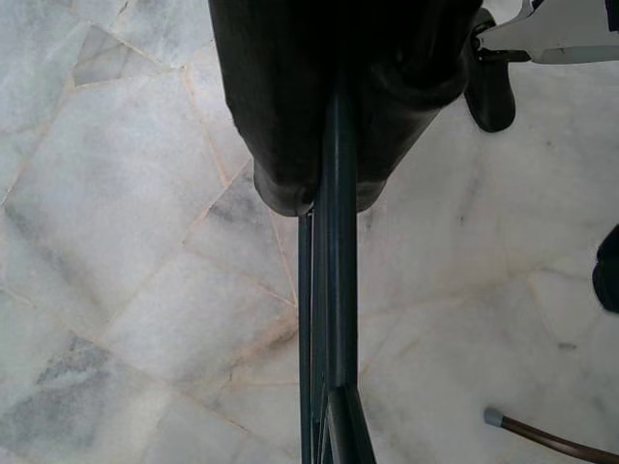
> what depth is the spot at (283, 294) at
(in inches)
approximately 25.2 inches
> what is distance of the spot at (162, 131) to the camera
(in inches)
approximately 24.2 inches
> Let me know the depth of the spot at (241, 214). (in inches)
approximately 24.7 inches
